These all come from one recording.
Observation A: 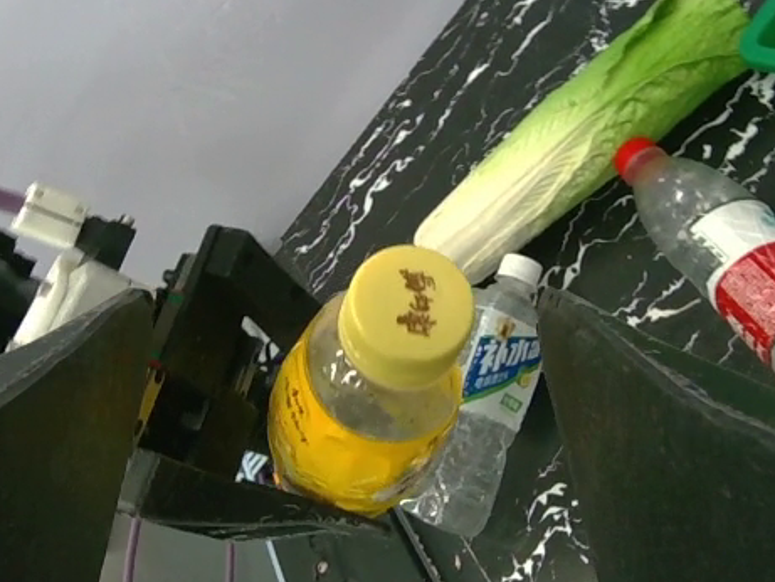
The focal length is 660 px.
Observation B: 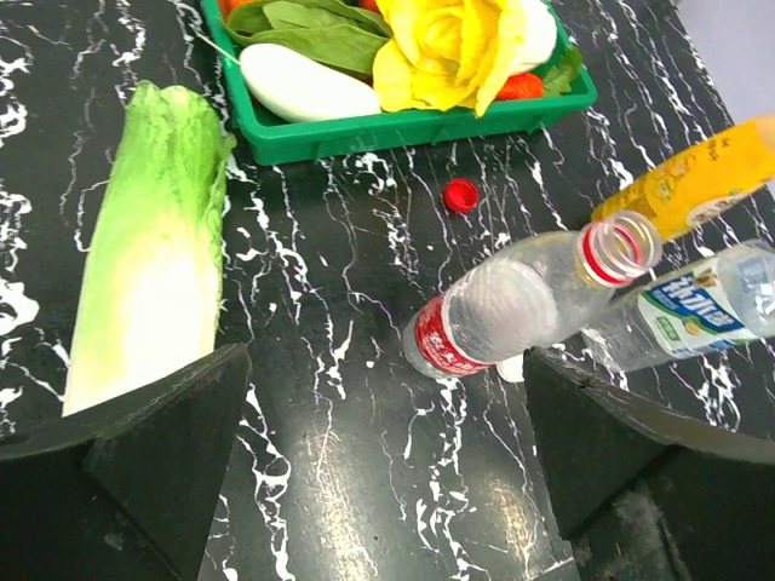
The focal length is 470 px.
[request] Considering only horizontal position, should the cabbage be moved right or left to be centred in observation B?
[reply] right
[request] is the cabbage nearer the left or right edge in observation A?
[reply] right
